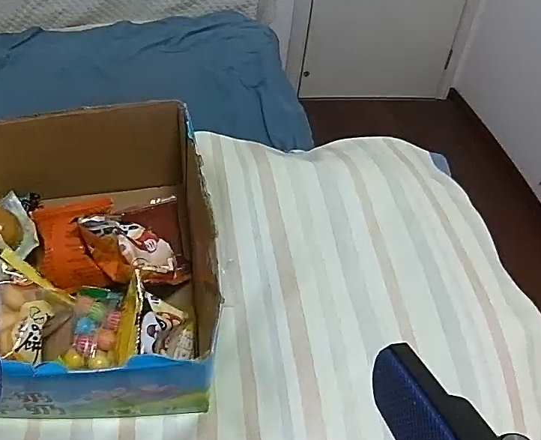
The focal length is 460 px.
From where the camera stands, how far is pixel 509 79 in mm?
1755

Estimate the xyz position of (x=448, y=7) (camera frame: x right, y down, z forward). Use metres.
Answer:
(0.833, -0.923, 1.814)

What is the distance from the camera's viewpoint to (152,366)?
251 mm

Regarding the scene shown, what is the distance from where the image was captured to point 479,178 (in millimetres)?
1834

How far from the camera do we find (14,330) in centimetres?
30.0

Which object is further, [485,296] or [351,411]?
[485,296]

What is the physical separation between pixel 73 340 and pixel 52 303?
3.5 centimetres

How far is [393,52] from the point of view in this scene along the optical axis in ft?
6.382

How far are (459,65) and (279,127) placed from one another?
1.401 metres

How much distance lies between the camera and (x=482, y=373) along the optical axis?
0.355 metres

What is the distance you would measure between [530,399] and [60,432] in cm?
39.7

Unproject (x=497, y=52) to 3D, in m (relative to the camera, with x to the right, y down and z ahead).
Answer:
(1.038, -0.719, 1.784)

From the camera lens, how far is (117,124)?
15.88 inches

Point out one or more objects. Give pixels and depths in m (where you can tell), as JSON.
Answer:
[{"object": "open cardboard box", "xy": [196, 231]}, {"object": "striped blanket", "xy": [339, 305], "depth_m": 0.392}]

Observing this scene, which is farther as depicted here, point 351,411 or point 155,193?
point 155,193

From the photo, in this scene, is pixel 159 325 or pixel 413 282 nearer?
pixel 159 325

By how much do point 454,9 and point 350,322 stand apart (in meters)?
1.938

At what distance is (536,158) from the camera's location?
1.698 metres
